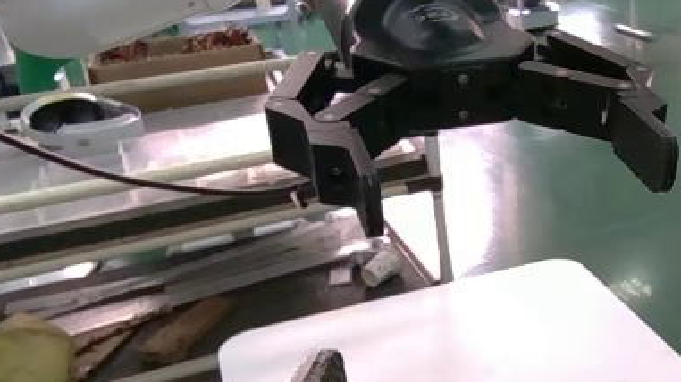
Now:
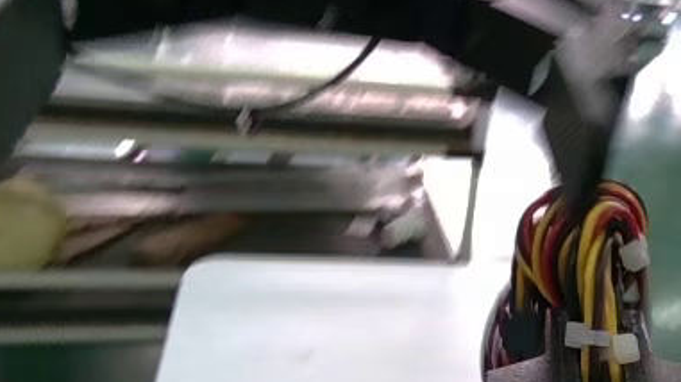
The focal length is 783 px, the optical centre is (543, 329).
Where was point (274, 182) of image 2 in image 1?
[244, 258]
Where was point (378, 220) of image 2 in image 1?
[353, 265]
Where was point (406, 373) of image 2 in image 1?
out of view
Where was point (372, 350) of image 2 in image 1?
[407, 374]
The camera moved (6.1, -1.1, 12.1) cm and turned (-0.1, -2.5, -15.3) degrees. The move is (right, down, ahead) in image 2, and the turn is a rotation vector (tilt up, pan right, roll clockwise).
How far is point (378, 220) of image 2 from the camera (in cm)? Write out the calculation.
In image 1: (353, 265)
Lens distortion: small
Corrected for the turn = (353, 265) rotated by (0.1, 2.5, 15.3) degrees = (412, 221)
Shift in x = 412 - 378 = 34 px
Pixels from centre = 412 - 543 = -131 px
Depth = (focal length * move right - pixels from centre * move ahead) / shift = (783 * 6.1 - (-131) * 12.1) / 34 = (4776.3 - (-1585.1)) / 34 = 6361.4 / 34 = 187.1 cm
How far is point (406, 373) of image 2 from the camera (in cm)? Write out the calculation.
In image 1: out of view, so can't triangulate
Estimated depth: about 94.7 cm
